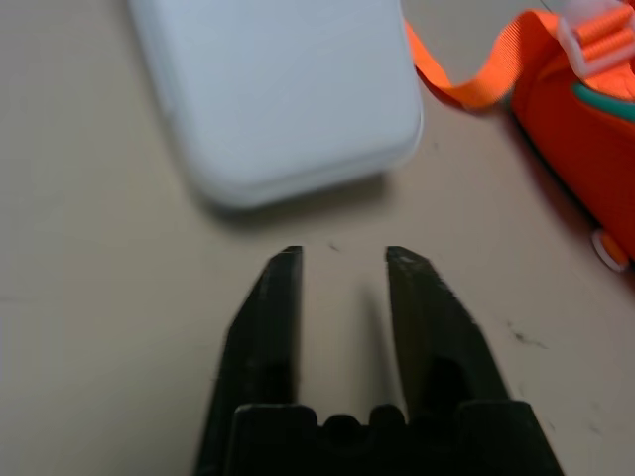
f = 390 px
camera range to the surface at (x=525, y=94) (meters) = 0.244
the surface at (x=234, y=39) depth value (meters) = 0.126
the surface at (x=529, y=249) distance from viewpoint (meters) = 0.203
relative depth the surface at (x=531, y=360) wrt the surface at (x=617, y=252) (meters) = -0.068
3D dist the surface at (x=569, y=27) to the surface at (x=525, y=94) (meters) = 0.044
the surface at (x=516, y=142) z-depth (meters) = 0.254
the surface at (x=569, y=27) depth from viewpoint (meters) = 0.207
